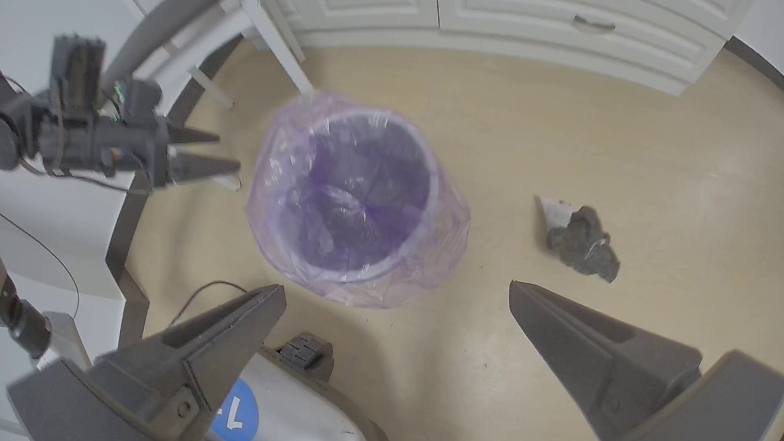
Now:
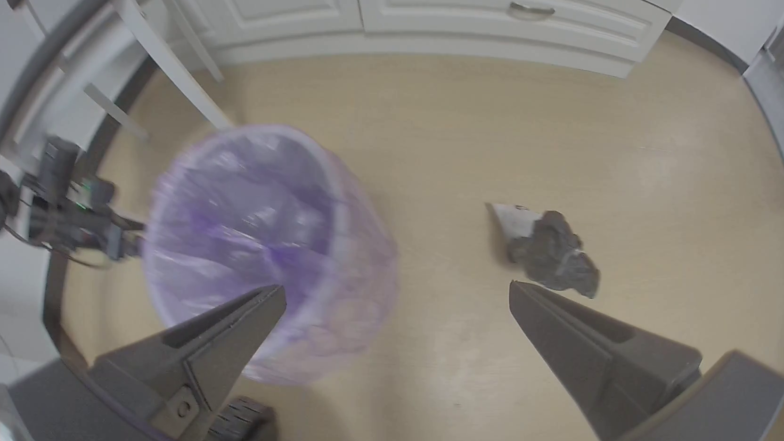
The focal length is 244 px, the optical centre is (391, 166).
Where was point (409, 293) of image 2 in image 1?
[460, 261]
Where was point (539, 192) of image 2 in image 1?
[582, 193]
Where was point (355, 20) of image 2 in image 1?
[432, 18]
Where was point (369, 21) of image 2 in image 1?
[445, 20]
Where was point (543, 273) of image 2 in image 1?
[573, 257]
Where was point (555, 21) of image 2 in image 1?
[615, 36]
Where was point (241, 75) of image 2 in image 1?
[322, 58]
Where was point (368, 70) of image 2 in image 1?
[440, 65]
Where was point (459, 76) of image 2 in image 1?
[523, 78]
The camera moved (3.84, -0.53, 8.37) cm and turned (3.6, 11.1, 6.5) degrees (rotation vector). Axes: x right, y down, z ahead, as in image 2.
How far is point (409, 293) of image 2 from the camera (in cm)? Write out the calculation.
Match in image 1: (460, 261)
Lens distortion: too large to triangulate
Depth by eye ≈ 37.3 cm
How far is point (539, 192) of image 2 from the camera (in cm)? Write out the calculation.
Match in image 1: (582, 193)
Lens distortion: too large to triangulate
Depth by eye ≈ 43.1 cm
